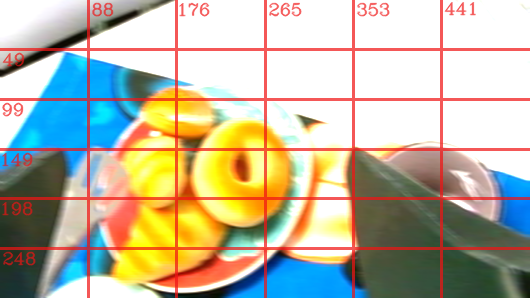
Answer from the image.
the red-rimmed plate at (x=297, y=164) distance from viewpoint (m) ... 0.481
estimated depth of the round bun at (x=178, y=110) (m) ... 0.492
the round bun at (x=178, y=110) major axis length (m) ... 0.069
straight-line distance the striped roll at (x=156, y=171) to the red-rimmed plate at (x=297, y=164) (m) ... 0.129
